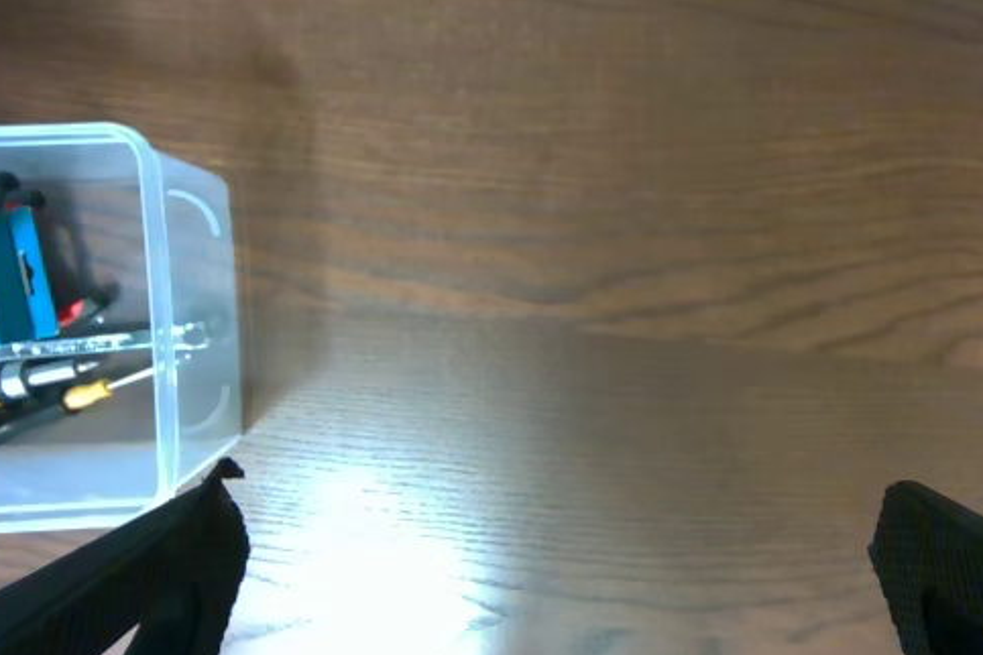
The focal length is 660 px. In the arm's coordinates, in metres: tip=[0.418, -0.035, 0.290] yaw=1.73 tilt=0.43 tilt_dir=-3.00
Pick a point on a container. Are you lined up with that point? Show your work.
Container: pixel (82, 472)
Going straight down, the gripper lands at: (551, 351)
Offset right in the image ≈ -0.286 m
Offset up in the image ≈ -0.078 m
Image right, in the arm's axes = (cos(yaw), sin(yaw)) = (cos(1.73), sin(1.73)) = (-0.159, 0.987)
Image up, in the arm's axes = (-sin(yaw), cos(yaw)) = (-0.987, -0.159)
Move = offset right · image right + offset up · image up = -0.286 · (-0.159, 0.987) + (-0.078) · (-0.987, -0.159) = (0.122, -0.270) m
Target = tip + move = (0.418, -0.035) + (0.122, -0.270) = (0.540, -0.305) m
Length of the move = √(0.122² + (-0.270)²) = 0.296 m
Lined up (within 0.02 m)? 0.296 ≥ 0.02, so no
